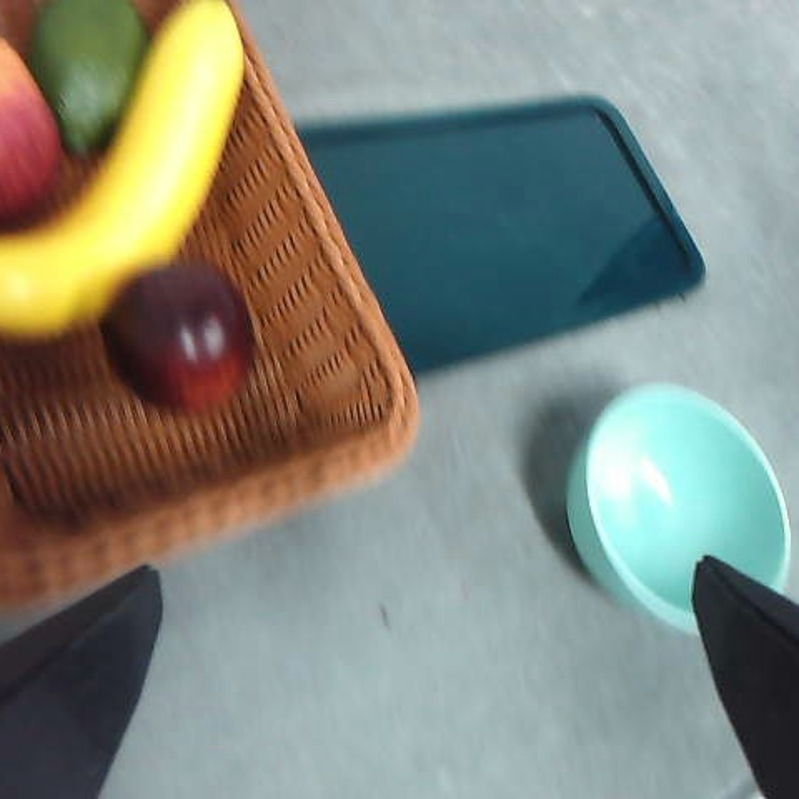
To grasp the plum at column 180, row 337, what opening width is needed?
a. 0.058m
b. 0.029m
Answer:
a.
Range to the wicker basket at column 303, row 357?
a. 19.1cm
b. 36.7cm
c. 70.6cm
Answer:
b.
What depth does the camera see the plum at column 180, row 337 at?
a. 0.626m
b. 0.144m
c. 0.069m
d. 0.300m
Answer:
d.
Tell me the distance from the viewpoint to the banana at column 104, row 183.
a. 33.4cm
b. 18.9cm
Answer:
a.
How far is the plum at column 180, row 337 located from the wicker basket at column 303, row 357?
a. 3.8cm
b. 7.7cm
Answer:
b.
